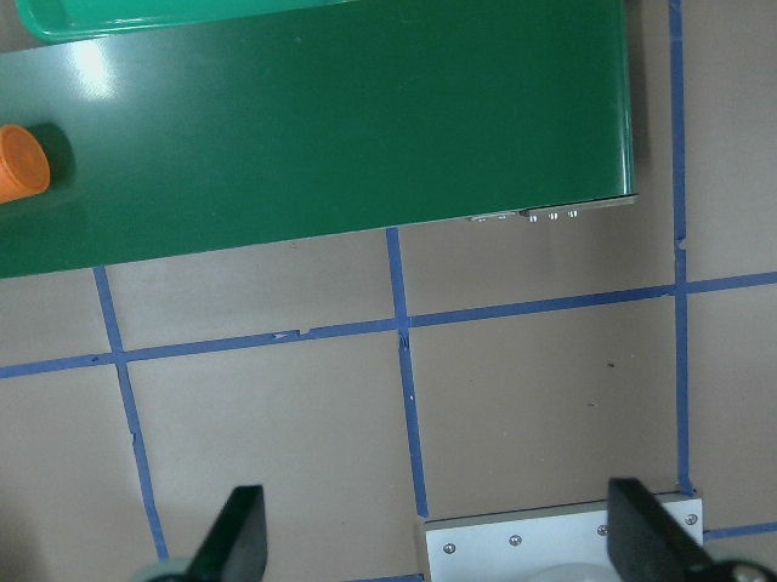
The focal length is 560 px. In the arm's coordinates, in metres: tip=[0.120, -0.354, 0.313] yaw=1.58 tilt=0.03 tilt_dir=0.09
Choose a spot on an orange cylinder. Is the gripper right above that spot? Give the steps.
Orange cylinder: at (26, 172)
Spot straight below the gripper: (405, 307)
Error right in the picture: about -0.244 m
Error up in the picture: about 0.110 m
Picture right, in the arm's axes = (cos(yaw), sin(yaw)) = (cos(1.58), sin(1.58)) = (-0.009, 1.000)
Picture up, in the arm's axes = (-sin(yaw), cos(yaw)) = (-1.000, -0.009)
Move = error right * picture right + error up * picture up = -0.244 * (-0.009, 1.000) + 0.110 * (-1.000, -0.009) = (-0.108, -0.245) m
New position = tip + move = (0.120, -0.354) + (-0.108, -0.245) = (0.012, -0.599) m
Length of the move = sqrt((-0.108)^2 + (-0.245)^2) = 0.268 m
Lined up (within 0.02 m)? 0.268 >= 0.02, so no
